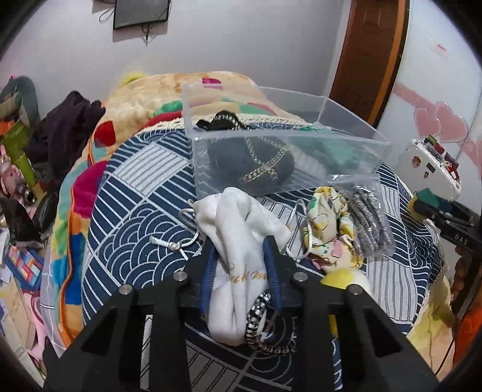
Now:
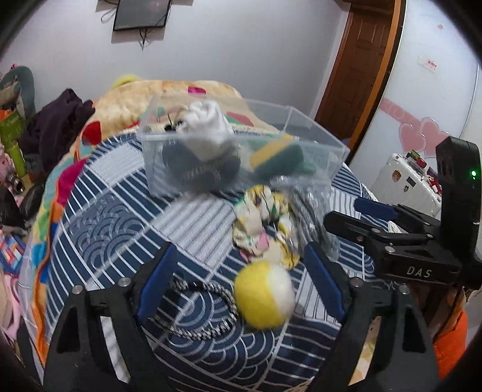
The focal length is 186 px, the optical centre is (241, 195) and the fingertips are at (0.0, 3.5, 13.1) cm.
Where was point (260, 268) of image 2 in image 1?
[341, 276]
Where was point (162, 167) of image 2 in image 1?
[210, 169]
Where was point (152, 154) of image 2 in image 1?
[203, 154]
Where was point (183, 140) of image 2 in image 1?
[240, 137]
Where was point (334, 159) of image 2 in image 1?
[377, 152]
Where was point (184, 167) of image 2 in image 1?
[239, 168]
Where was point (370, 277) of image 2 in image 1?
[417, 270]
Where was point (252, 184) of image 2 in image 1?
[310, 185]
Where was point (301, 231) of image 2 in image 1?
[363, 231]
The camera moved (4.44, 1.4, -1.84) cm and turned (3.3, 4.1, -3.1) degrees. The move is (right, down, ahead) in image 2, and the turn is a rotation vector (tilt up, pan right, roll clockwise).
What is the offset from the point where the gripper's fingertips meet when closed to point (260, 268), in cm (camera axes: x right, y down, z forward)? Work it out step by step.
Match in image 1: (341, 276)
Lens distortion: too large to triangulate
Estimated depth ≈ 11.4 cm
Right of the camera ≈ 1.2 cm
Down from the camera ≈ 4.7 cm
Offset = (right, down, depth) − fingertips = (1.2, 4.7, 11.4) − (0.0, 3.5, 13.1) = (1.2, 1.2, -1.7) cm
Between the fingers? yes
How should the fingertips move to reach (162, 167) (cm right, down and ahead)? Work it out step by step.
Match in image 1: (210, 169)
Lens distortion: too large to triangulate
Estimated depth ≈ 16.2 cm
Right of the camera ≈ -7.4 cm
Down from the camera ≈ -2.6 cm
Offset = (right, down, depth) − fingertips = (-7.4, -2.6, 16.2) − (0.0, 3.5, 13.1) = (-7.4, -6.1, 3.1) cm
Between the fingers? no
